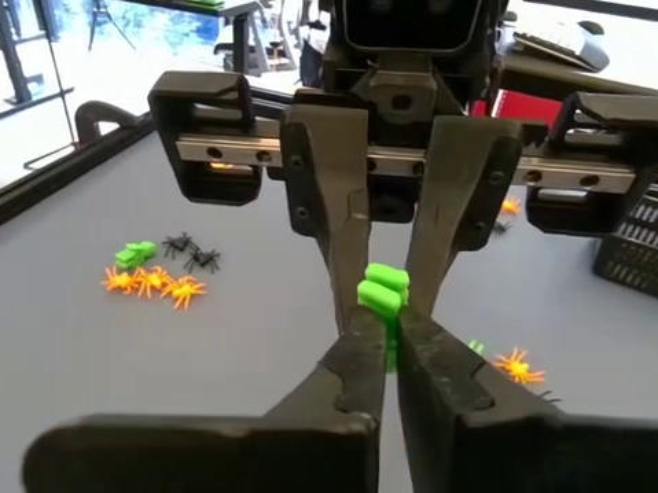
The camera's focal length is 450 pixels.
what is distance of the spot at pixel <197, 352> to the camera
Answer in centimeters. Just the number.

29.3

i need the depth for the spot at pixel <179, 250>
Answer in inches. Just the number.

14.8

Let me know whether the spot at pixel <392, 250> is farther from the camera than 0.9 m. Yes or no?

No.

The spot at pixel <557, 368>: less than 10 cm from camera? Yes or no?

No.

